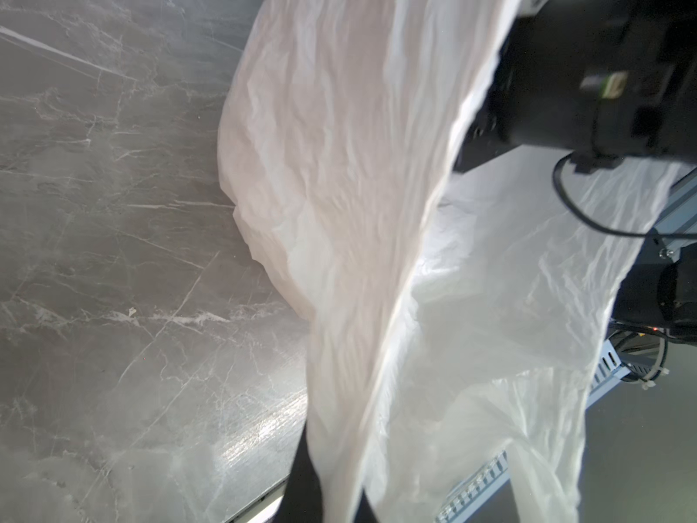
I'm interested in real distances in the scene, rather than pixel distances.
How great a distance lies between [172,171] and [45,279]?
0.459 feet

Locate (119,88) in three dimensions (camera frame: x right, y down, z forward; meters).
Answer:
(-0.221, -0.156, 0.262)

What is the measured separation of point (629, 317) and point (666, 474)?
0.194 m

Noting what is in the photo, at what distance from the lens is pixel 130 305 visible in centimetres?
25.2

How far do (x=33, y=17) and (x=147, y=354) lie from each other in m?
0.314

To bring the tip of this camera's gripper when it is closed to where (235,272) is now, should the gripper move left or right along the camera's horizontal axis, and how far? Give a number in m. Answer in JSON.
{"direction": "left", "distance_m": 0.102}

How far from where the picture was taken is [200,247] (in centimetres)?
27.0

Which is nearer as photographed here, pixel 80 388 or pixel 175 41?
pixel 80 388

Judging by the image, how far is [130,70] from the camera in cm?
26.5

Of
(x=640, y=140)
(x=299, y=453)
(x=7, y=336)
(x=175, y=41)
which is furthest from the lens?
(x=175, y=41)

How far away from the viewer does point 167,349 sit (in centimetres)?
25.7

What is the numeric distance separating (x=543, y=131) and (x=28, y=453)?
1.367 ft

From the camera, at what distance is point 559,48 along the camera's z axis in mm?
123

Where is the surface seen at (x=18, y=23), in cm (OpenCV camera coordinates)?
(-30.7, -20.8, 24.4)

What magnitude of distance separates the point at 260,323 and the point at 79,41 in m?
0.306

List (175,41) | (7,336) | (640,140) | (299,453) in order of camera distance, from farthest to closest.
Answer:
(175,41) > (7,336) > (640,140) > (299,453)

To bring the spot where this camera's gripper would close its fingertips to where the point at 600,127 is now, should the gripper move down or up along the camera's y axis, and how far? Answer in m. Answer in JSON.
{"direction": "up", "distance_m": 0.097}

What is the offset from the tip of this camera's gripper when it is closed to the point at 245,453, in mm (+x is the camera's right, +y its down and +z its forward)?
(-88, 117, 172)

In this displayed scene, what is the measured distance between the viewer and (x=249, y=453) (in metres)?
0.268

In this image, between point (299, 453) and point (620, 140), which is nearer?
point (299, 453)

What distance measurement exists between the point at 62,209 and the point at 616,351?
610 millimetres

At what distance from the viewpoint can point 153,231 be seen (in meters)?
0.260

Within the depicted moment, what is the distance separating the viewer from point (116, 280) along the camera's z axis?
0.250 m

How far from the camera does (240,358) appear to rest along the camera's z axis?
272 mm

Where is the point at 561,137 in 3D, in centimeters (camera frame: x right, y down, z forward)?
(9.0, -4.9, 13.1)

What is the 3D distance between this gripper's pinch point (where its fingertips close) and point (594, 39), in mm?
163

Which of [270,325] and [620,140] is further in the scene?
[270,325]
